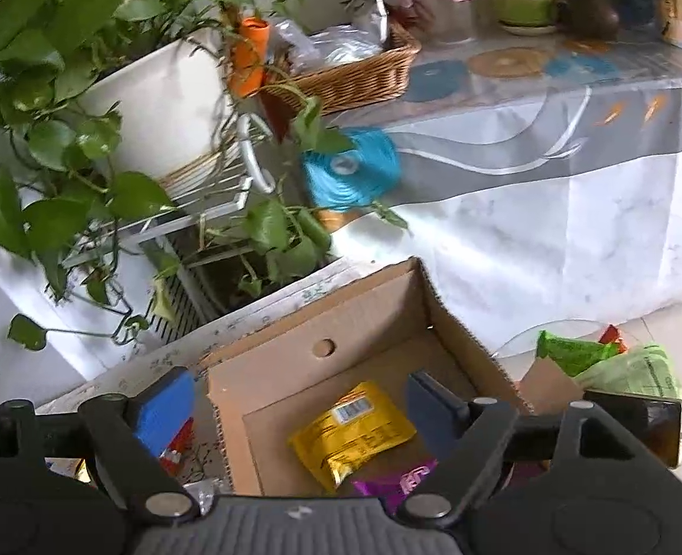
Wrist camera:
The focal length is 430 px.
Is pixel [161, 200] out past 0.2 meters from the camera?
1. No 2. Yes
2. Yes
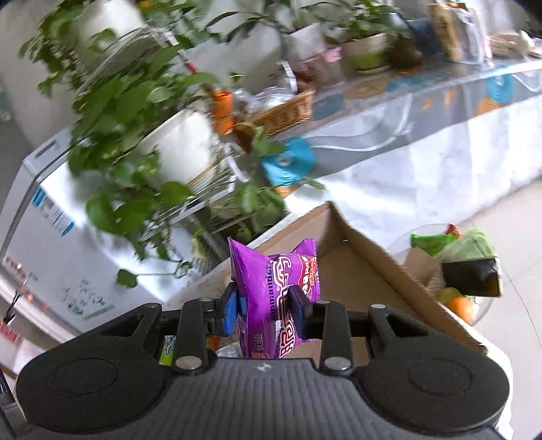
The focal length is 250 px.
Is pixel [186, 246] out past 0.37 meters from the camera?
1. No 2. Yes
2. Yes
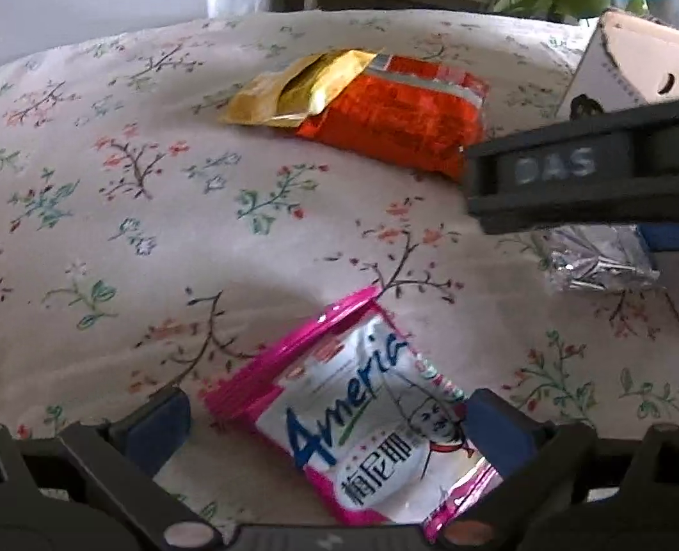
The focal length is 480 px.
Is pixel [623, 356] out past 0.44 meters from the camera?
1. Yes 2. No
2. No
